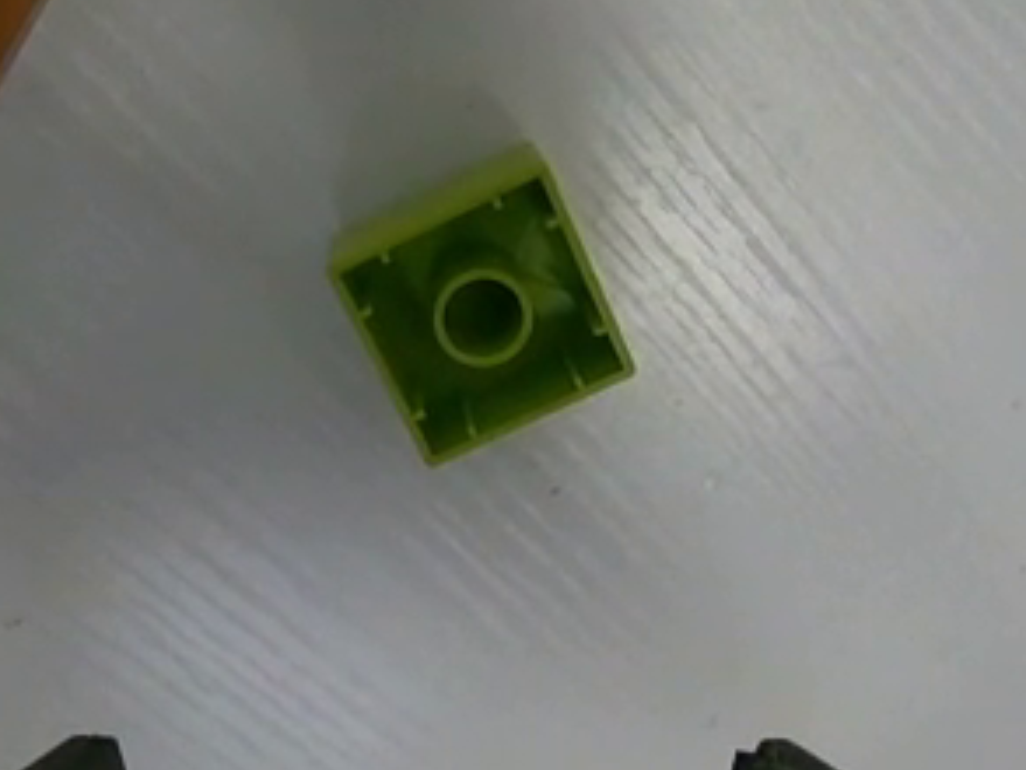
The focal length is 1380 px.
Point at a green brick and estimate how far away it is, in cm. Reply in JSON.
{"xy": [474, 292], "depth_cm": 18.9}
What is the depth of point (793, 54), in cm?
19.1
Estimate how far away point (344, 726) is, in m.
0.236
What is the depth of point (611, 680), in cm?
23.4
